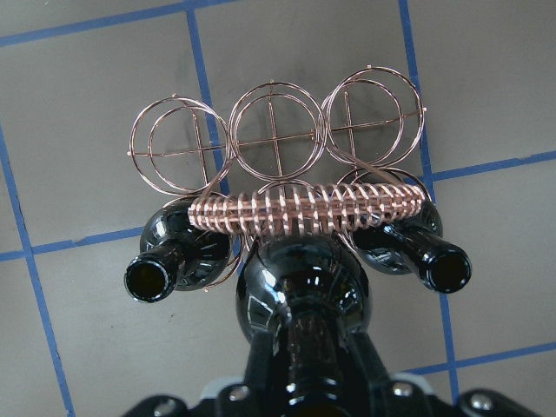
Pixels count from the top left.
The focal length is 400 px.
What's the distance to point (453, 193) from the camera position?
About 47.7 cm.
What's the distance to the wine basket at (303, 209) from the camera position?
About 14.8 cm.
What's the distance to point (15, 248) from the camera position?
About 47.5 cm.
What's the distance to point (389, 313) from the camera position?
About 49.4 cm.
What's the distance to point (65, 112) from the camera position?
About 45.7 cm.
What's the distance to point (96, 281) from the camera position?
About 48.2 cm.
